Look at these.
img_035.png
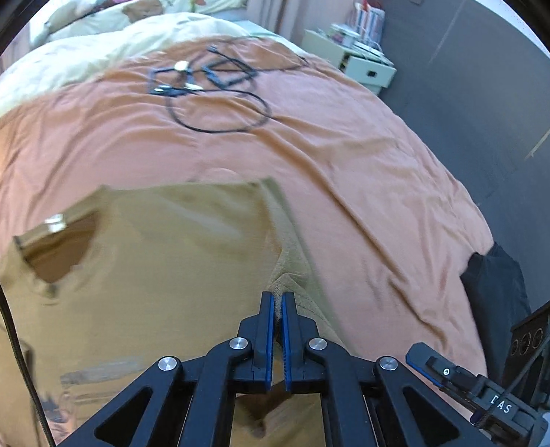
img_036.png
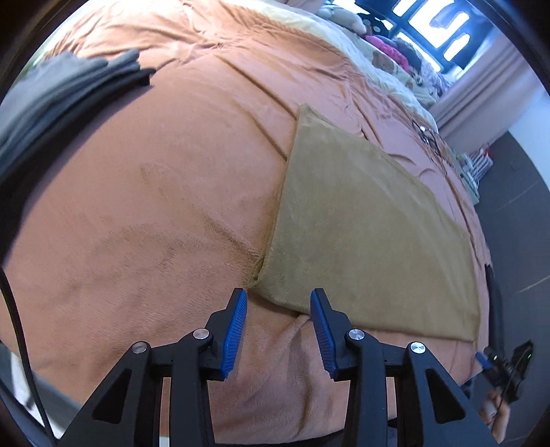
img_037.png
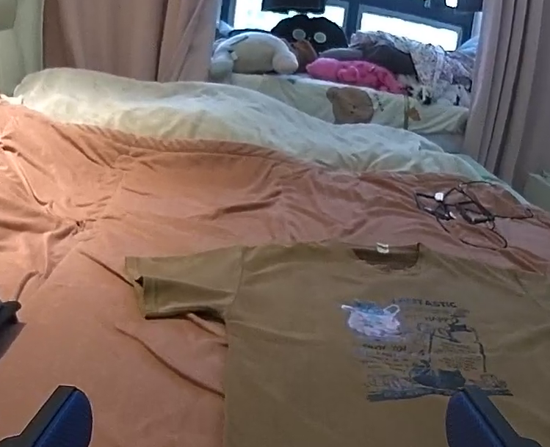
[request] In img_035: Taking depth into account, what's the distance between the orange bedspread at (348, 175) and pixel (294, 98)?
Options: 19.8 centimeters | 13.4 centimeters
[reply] 19.8 centimeters
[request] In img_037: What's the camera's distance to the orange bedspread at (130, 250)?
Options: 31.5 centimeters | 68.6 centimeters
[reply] 68.6 centimeters
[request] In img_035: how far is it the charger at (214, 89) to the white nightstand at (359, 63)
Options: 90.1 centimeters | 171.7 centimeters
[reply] 90.1 centimeters
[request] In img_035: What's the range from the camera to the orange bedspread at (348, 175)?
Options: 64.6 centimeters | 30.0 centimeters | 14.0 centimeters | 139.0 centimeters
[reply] 30.0 centimeters
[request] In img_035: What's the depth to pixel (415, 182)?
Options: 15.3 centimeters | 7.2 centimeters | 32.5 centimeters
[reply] 32.5 centimeters
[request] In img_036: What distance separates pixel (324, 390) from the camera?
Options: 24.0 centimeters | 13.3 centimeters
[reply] 13.3 centimeters
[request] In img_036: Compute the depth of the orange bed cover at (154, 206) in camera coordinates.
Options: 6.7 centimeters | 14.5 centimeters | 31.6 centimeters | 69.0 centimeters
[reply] 14.5 centimeters
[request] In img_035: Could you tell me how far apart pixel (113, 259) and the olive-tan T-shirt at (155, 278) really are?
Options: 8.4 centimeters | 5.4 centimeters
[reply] 5.4 centimeters
